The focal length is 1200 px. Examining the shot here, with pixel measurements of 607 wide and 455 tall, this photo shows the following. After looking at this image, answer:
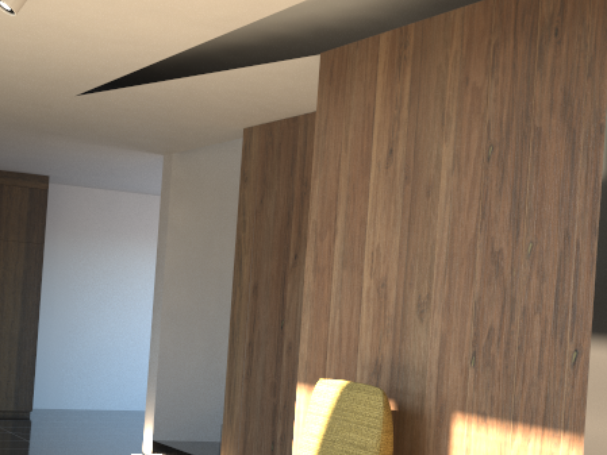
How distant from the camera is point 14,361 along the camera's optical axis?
1340cm

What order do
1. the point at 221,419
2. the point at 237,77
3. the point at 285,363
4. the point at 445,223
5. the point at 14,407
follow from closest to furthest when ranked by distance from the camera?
1. the point at 445,223
2. the point at 237,77
3. the point at 285,363
4. the point at 221,419
5. the point at 14,407

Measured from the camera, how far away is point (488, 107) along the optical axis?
477 centimetres

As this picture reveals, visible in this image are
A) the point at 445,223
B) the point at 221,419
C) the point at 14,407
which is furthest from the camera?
the point at 14,407

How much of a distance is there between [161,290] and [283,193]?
2.82 metres

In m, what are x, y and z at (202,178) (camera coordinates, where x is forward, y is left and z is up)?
(10.81, 0.90, 0.43)

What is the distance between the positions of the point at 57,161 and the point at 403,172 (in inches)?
291

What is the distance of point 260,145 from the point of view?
862 cm

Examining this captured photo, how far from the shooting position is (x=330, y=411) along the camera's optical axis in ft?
16.7

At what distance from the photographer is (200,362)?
10.7 meters

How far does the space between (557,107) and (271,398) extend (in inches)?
165

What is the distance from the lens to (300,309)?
782 centimetres

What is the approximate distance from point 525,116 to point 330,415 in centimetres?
152

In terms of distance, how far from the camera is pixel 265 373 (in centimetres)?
820

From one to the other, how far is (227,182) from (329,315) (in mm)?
5245

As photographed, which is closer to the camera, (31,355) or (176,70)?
(176,70)

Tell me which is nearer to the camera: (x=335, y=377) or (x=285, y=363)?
(x=335, y=377)

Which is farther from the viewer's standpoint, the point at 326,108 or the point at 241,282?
the point at 241,282

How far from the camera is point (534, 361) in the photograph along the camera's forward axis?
4344 millimetres

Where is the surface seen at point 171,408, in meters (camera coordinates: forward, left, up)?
(10.63, 1.17, -1.61)

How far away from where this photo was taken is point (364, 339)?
17.9 ft

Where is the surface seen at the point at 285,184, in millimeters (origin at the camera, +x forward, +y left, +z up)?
(8189, 116, 290)

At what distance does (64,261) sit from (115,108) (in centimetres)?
645
